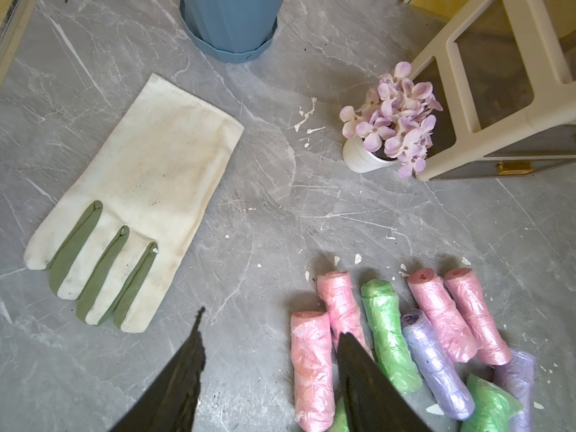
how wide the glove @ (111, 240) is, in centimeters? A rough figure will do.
13
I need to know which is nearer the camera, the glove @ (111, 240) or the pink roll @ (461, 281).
glove
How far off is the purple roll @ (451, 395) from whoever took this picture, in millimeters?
268
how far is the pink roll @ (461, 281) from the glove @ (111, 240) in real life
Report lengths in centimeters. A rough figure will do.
41
